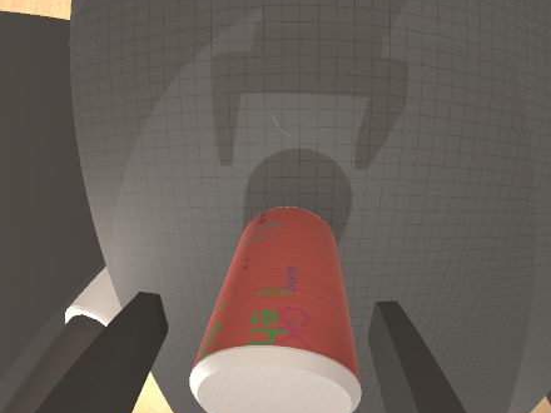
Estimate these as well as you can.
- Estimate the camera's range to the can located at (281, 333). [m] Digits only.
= 0.090
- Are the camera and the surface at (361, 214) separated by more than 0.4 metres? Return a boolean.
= False
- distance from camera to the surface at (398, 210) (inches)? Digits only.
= 7.4
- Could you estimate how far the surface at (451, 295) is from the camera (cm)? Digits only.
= 21.1
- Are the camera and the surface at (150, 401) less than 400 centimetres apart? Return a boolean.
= True
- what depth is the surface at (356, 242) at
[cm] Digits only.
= 19.9
